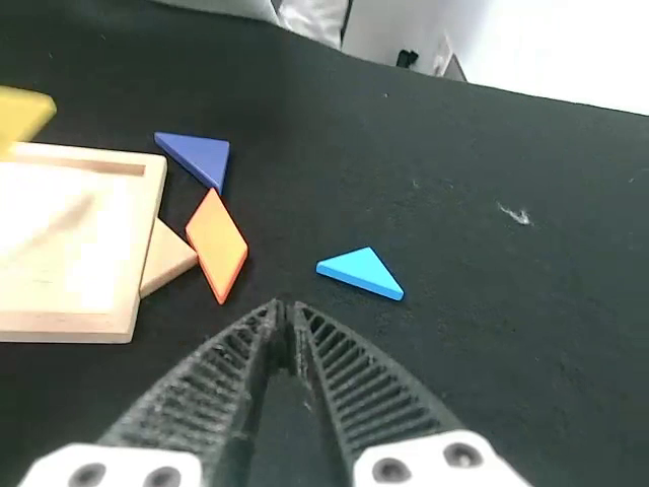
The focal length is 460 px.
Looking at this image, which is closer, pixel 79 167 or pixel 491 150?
pixel 79 167

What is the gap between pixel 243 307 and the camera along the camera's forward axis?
0.228m

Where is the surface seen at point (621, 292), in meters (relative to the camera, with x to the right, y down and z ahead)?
(0.194, 0.036, 0.297)

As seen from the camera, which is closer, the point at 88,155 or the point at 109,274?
the point at 109,274

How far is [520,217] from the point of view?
32.9cm

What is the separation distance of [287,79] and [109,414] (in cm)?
29.6

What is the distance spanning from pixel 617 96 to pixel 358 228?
0.718 meters

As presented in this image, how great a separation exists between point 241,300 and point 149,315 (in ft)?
0.143

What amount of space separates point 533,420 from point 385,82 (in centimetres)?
30.4

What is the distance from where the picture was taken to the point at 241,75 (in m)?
0.383

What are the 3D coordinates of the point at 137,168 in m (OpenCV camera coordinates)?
(-0.109, -0.041, 0.278)

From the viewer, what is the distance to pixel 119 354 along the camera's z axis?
0.204 meters

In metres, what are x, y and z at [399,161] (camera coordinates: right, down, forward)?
(0.060, -0.056, 0.343)

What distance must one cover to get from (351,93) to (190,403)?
13.53 inches

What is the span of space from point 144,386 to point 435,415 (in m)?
0.146

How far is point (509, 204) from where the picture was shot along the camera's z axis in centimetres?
33.6

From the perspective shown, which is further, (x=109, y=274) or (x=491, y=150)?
(x=491, y=150)

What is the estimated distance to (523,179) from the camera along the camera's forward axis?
1.190ft

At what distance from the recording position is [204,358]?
10.7 centimetres

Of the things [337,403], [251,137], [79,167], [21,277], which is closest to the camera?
[337,403]

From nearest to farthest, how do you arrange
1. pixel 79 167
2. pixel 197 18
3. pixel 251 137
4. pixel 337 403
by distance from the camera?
pixel 337 403, pixel 79 167, pixel 251 137, pixel 197 18

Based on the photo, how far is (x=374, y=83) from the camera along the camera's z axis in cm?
41.5

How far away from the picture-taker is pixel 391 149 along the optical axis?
1.157ft
